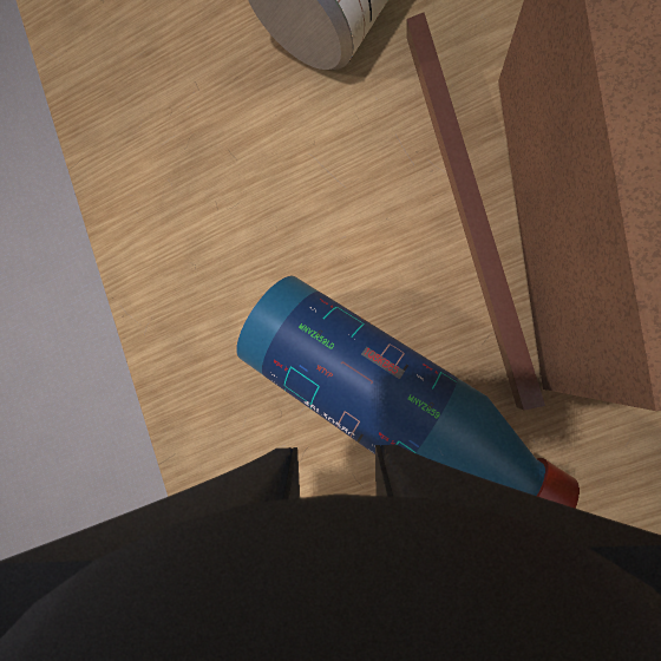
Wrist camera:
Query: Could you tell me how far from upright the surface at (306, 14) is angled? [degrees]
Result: ~0 degrees
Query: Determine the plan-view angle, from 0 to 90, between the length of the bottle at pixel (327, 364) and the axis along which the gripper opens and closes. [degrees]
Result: ~35 degrees
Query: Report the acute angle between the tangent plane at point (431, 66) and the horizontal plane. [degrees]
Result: ~0 degrees
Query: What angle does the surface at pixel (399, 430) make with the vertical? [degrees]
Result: ~76 degrees
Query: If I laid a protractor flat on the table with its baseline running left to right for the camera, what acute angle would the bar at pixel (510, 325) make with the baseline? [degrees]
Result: ~76 degrees
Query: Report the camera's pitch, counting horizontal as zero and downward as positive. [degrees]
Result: ~78 degrees
